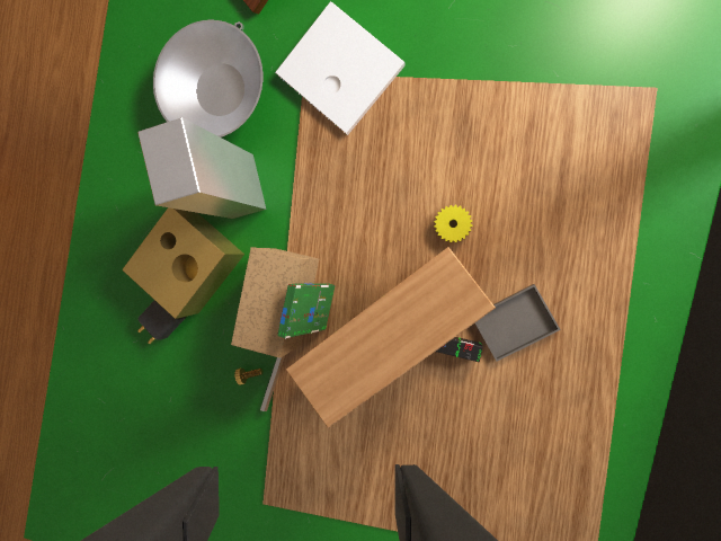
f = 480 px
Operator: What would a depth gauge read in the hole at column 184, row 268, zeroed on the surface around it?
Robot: approx. 2.8 cm
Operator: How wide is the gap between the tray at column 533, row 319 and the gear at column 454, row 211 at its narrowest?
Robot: approx. 7.8 cm
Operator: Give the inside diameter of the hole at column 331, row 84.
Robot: approx. 2.1 cm
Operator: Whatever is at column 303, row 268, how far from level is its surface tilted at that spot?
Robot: approx. 89°
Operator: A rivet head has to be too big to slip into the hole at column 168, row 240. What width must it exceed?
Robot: approx. 2.0 cm
